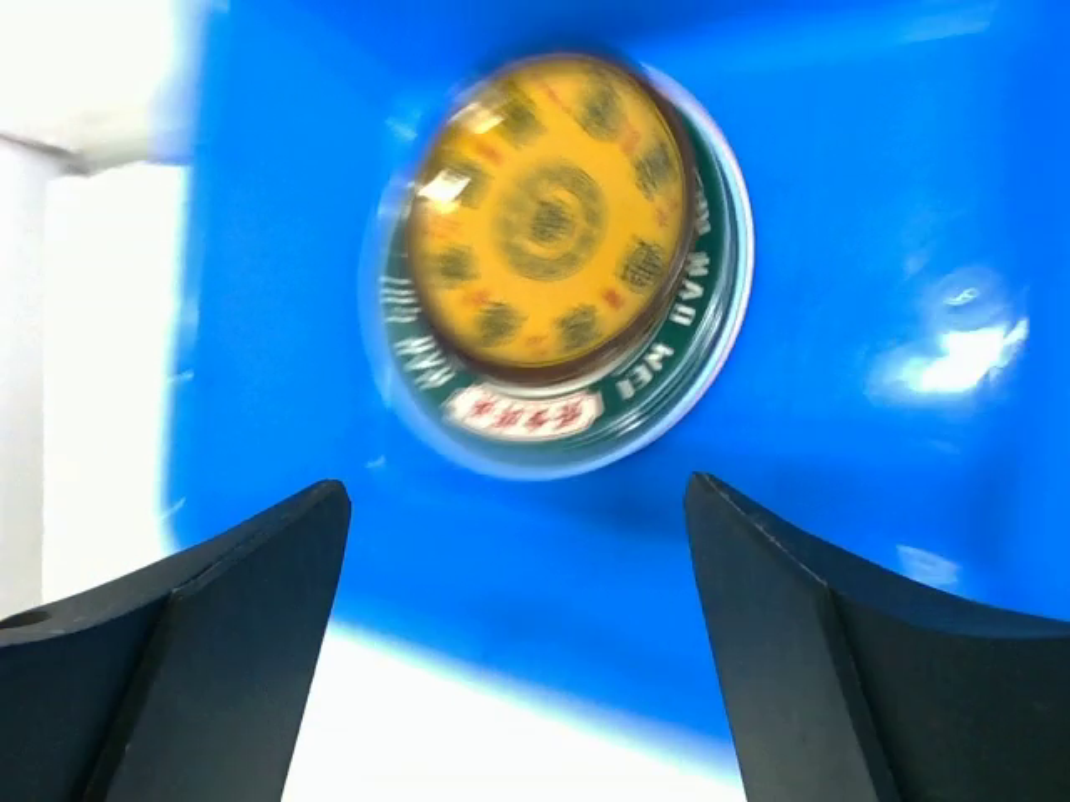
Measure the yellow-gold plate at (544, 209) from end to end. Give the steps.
Real size ≈ 15.5 cm
Opposite edges: (513, 381), (591, 56)
Size in the image = sqrt((591 - 513)^2 + (381 - 56)^2) = 334 px
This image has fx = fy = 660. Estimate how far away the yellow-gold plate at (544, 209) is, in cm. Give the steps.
Depth = focal length * real size / size in the image = 660 * 15.5 / 334 = 30.6 cm
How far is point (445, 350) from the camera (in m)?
0.335
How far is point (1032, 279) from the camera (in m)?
0.251
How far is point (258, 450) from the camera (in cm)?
34.2
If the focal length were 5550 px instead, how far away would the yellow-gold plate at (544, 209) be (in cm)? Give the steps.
Depth = focal length * real size / size in the image = 5550 * 15.5 / 334 = 257.6 cm
